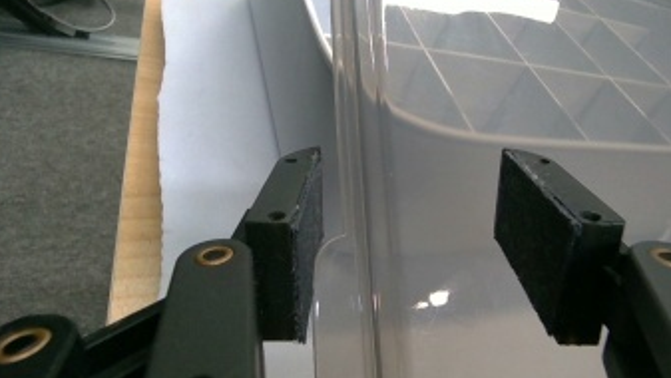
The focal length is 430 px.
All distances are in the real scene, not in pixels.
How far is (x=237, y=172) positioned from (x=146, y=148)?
2.04 inches

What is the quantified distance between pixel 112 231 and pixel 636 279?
3.089 ft

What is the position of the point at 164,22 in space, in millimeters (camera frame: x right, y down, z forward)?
(-95, -93, 246)

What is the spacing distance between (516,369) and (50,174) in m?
0.999

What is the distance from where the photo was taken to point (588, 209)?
7.4cm

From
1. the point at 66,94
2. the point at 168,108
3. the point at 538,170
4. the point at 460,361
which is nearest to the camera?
the point at 538,170

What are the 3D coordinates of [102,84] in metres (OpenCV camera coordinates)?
(-0.575, -0.260, 1.107)

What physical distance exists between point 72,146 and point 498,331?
1032 millimetres

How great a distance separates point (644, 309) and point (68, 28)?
1.401 meters

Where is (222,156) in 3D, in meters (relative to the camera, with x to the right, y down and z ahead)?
(-0.050, -0.015, 0.195)

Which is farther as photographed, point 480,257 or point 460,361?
point 480,257

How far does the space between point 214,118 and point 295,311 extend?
0.149 m

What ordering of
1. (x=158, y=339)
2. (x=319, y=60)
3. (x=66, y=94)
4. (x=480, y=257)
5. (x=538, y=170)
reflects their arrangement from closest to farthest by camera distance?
(x=158, y=339) → (x=538, y=170) → (x=319, y=60) → (x=480, y=257) → (x=66, y=94)

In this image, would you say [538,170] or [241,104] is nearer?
[538,170]

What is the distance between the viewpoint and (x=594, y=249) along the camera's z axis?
0.235 ft

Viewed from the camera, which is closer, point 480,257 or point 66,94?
point 480,257

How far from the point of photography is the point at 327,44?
126 mm

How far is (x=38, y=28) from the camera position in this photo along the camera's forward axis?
114.0 cm

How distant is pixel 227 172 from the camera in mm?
191

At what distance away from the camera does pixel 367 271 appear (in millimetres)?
134

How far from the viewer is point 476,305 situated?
174 millimetres

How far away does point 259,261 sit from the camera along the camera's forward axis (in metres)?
0.077

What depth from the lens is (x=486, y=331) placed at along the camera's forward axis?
16.9 centimetres
